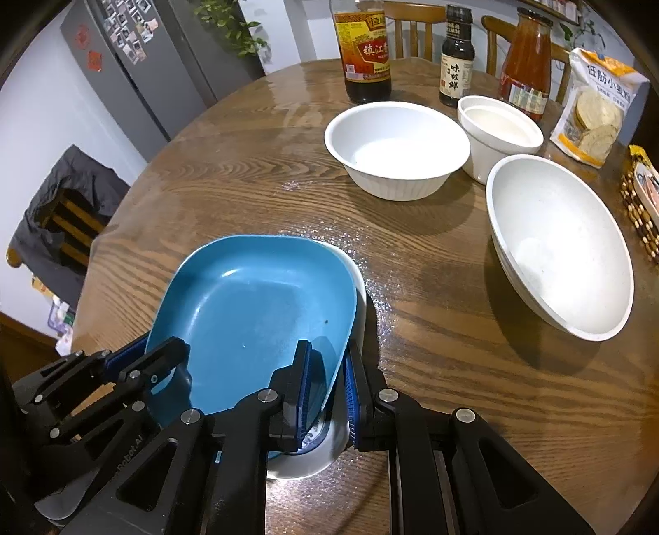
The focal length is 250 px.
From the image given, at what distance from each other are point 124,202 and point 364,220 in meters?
0.389

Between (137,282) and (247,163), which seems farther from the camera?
(247,163)

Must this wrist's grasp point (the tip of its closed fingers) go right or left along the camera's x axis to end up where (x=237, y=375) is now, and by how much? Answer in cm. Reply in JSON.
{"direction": "left", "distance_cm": 5.4}

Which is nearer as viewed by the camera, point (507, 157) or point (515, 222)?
point (507, 157)

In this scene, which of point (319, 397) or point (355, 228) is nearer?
point (319, 397)

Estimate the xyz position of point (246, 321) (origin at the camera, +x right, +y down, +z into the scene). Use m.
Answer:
(-0.049, 0.024, 0.149)

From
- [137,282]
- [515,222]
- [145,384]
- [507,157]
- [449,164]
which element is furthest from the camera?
[137,282]

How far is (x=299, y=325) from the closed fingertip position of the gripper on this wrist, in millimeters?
24

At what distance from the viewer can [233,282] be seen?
164 millimetres

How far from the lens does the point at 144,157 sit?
127.0cm

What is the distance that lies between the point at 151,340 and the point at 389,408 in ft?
0.488

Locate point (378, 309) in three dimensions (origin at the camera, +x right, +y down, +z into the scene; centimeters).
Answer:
(3.4, 1.8, 16.6)

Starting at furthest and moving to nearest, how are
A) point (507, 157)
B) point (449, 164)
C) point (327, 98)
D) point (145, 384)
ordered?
point (327, 98), point (449, 164), point (507, 157), point (145, 384)

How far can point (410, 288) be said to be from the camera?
0.168m

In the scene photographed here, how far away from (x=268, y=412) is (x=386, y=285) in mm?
124

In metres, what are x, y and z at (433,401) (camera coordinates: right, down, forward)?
(0.066, 0.074, 0.134)

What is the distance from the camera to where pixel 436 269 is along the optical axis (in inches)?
6.69

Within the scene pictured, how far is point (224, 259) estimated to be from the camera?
165 mm

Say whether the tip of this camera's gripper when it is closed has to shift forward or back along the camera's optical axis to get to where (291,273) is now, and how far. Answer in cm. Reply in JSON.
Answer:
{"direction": "forward", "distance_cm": 2.9}

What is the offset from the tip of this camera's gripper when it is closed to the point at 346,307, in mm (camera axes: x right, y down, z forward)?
(9, -23, 1)

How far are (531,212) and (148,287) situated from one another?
35.7 cm

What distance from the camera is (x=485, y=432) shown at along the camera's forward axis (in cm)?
5.4

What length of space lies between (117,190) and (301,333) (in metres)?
0.950

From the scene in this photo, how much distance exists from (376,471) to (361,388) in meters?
0.092

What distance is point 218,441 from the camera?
61 millimetres

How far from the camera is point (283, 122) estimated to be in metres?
0.292

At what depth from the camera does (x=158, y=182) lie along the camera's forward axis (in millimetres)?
297
